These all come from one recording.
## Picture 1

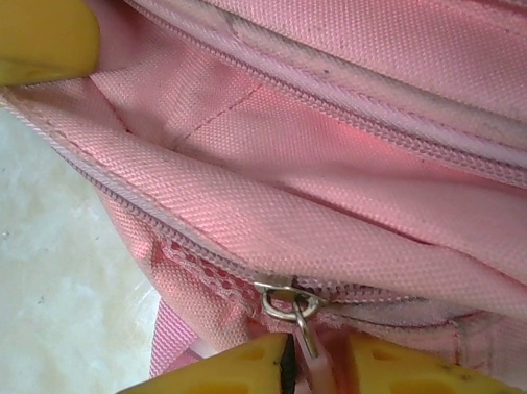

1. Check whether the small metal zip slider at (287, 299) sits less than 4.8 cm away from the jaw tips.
yes
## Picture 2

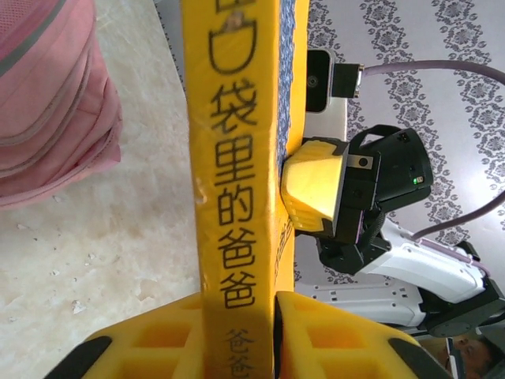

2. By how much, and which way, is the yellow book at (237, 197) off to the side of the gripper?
0.2 cm left
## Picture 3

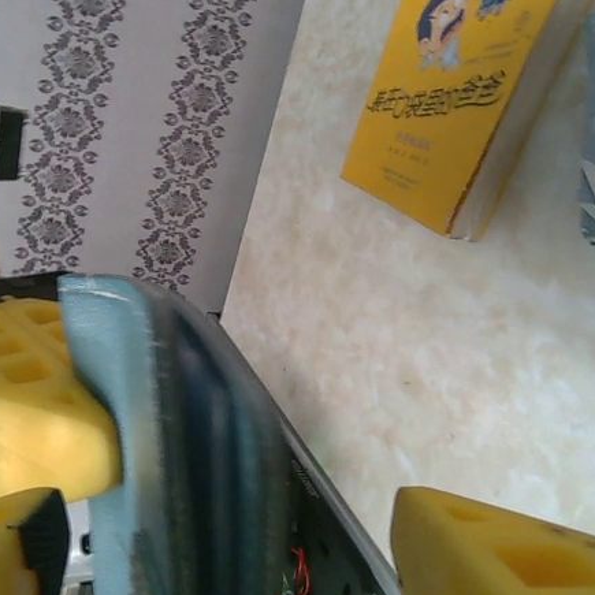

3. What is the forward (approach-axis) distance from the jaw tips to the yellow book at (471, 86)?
22.9 cm
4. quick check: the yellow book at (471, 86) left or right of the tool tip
right
